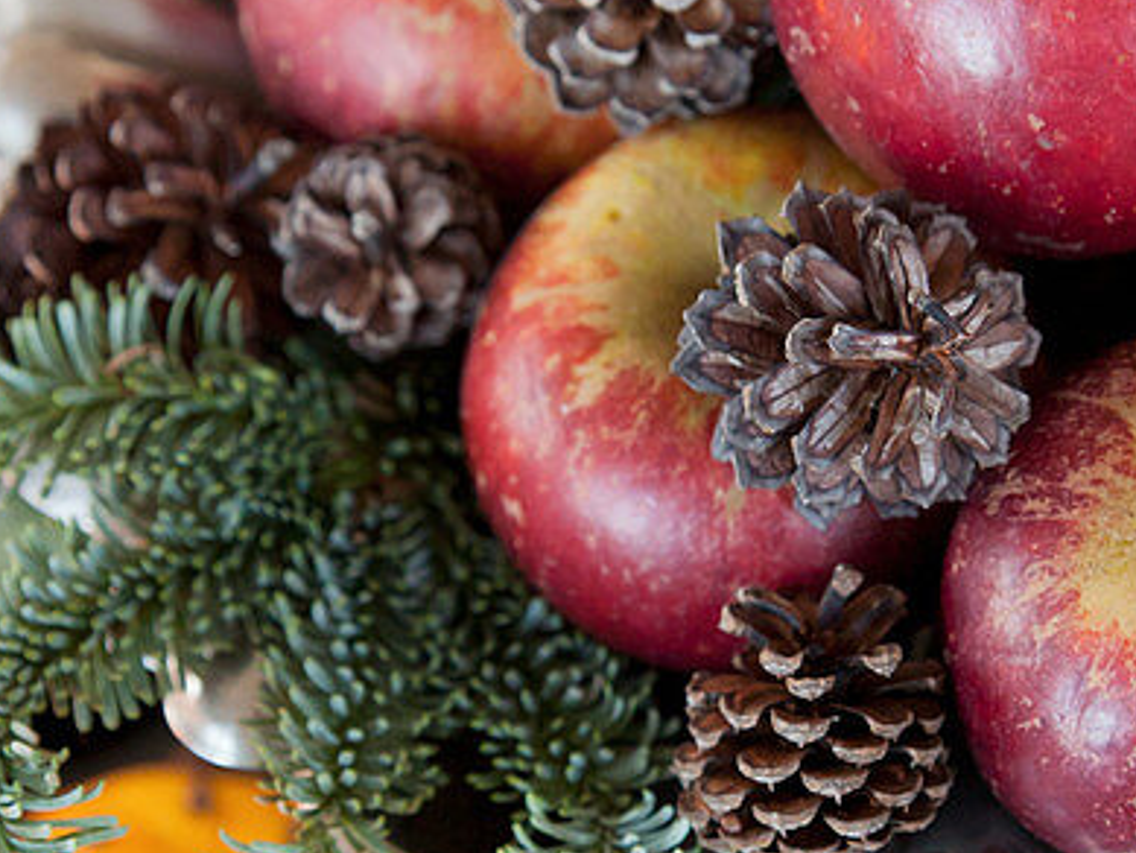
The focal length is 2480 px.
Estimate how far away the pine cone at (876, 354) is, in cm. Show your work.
Edge pixels: (673, 356), (1039, 354)
Physical size ≈ 5.6 cm
Size in the image = √((1039 − 673)² + (356 − 354)²) = 366 px
Distance = focal length × physical size / size in the image = 2480 × 5.6 / 366 = 37.9 cm
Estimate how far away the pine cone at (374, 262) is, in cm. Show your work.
Edge pixels: (274, 248), (503, 248)
Physical size ≈ 4.1 cm
Size in the image = 503 − 274 = 229 px
Distance = focal length × physical size / size in the image = 2480 × 4.1 / 229 = 44.4 cm
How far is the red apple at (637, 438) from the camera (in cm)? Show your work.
Edge pixels: (690, 120), (690, 671)
Physical size ≈ 9.4 cm
Size in the image = 671 − 120 = 551 px
Distance = focal length × physical size / size in the image = 2480 × 9.4 / 551 = 42.3 cm
